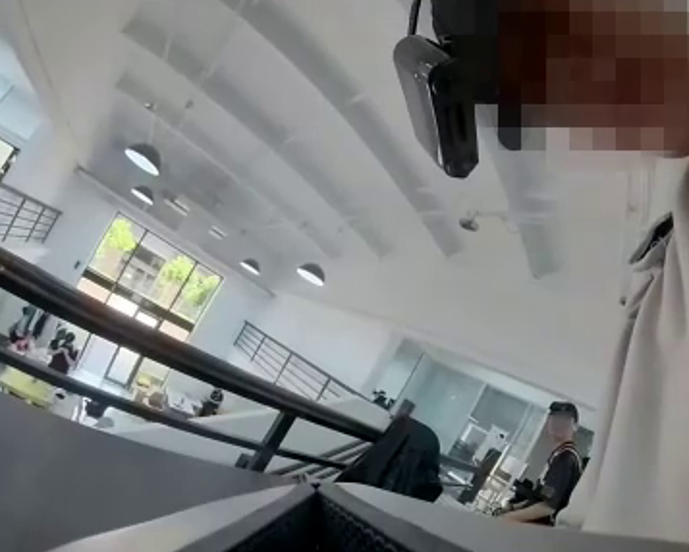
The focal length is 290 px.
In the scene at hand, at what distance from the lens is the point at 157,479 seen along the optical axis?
440 mm

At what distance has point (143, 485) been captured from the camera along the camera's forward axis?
1.308ft

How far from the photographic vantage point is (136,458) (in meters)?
0.460

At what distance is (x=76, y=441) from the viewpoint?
0.380m
